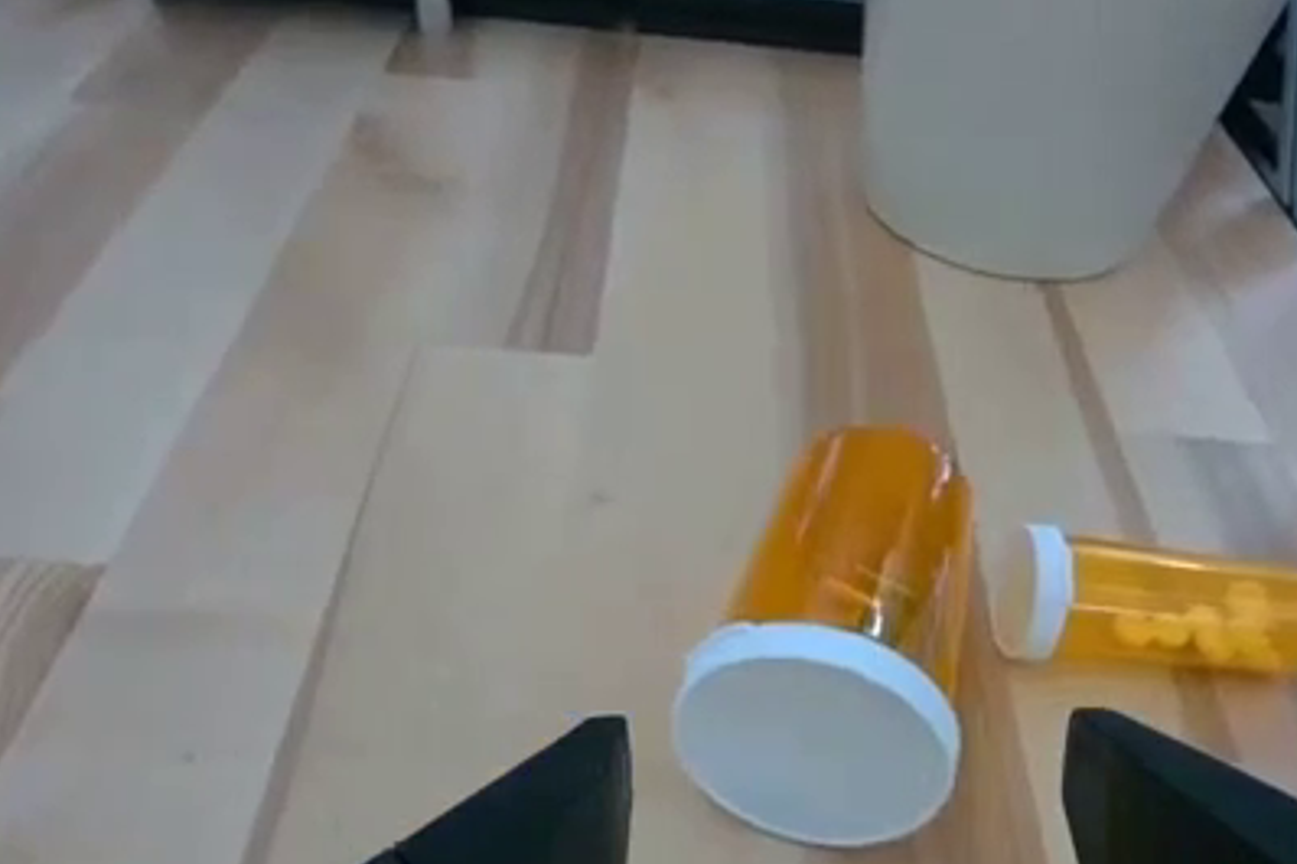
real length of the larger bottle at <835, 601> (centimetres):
7.7
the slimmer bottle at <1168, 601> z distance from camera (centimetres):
20.7
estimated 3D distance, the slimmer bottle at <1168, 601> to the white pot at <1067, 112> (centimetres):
14.6
